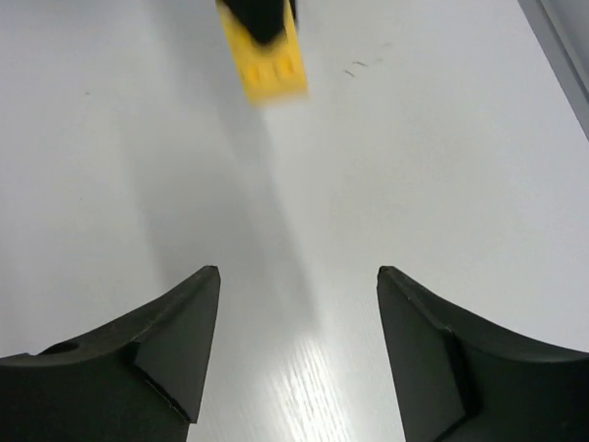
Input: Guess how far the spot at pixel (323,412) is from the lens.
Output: 33.5 centimeters.
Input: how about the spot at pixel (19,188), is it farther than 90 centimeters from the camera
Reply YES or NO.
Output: NO.
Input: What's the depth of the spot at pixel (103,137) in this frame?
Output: 36.6 centimeters.
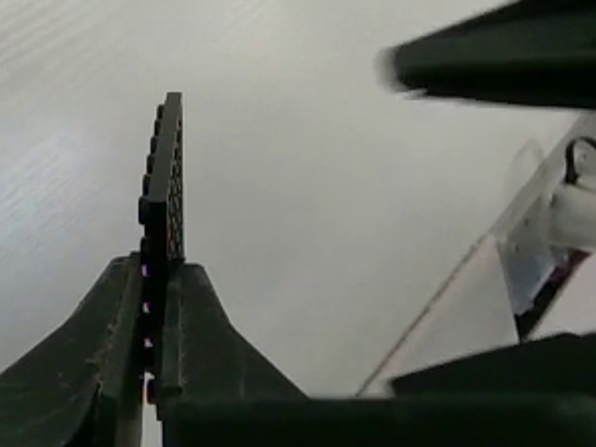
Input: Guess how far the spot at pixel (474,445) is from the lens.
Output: 3.5 centimeters.
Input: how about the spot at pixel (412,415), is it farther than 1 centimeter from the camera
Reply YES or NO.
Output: YES.
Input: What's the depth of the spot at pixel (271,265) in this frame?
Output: 44.2 centimeters.
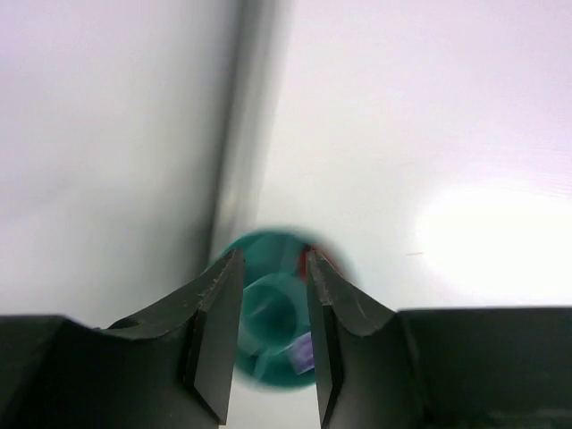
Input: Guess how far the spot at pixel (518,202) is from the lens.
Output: 37.4 centimeters.
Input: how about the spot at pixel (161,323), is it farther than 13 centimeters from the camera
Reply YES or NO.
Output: NO.
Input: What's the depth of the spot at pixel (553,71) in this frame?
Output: 37.6 centimeters.
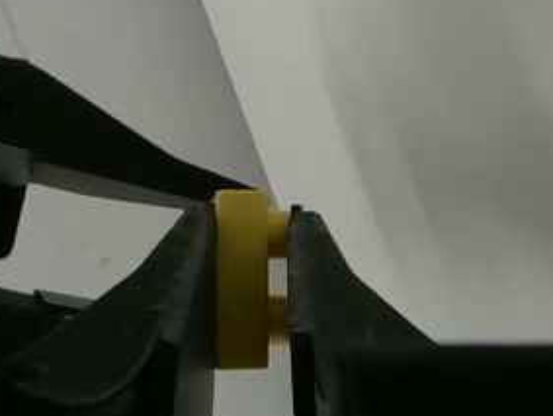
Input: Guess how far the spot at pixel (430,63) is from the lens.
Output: 25.2 centimeters.
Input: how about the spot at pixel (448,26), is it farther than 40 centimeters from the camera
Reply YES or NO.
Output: NO.
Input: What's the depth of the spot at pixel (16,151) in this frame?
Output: 19.7 centimeters.
